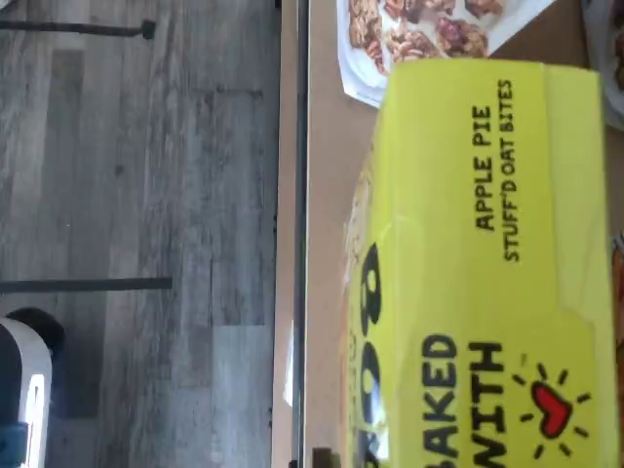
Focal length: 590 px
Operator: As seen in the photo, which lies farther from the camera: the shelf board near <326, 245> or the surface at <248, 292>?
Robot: The surface at <248, 292>.
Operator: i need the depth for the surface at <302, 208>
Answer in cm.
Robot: Roughly 29.4 cm.
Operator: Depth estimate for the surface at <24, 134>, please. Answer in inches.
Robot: Roughly 39.9 in.
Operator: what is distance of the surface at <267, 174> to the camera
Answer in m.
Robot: Roughly 1.042 m.
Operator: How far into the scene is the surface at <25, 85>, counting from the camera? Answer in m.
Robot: Roughly 1.034 m.
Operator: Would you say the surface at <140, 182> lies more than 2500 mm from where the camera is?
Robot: No.
